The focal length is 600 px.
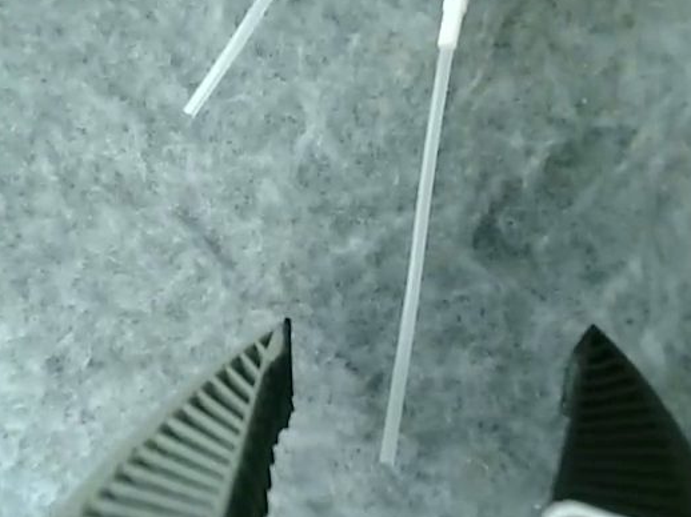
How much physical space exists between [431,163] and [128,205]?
0.072 metres

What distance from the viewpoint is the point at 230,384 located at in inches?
4.19

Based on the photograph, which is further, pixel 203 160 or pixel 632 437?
pixel 203 160

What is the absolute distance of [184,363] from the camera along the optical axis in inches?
5.63

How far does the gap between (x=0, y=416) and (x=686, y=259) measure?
0.536 feet

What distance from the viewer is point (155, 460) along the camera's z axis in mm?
89

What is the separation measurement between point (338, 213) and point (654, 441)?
77 mm

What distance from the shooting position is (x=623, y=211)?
12.7 cm

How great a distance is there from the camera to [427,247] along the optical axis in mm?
133

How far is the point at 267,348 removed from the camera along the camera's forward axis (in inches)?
4.67

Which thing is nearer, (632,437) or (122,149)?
(632,437)

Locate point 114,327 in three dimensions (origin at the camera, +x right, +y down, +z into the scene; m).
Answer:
(-0.056, 0.017, 0.146)

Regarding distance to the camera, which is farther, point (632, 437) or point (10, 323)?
point (10, 323)

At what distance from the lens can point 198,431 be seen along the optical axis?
0.095 m

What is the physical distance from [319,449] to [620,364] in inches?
2.67

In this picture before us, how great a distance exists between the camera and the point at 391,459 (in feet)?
0.443

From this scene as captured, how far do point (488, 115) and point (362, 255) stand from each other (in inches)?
1.63

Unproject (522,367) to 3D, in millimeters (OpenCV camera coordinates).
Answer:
(39, 24, 130)

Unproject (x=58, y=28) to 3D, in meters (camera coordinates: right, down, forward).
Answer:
(-0.069, -0.055, 0.148)

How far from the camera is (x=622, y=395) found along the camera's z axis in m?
0.100

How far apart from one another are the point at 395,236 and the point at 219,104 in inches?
2.02
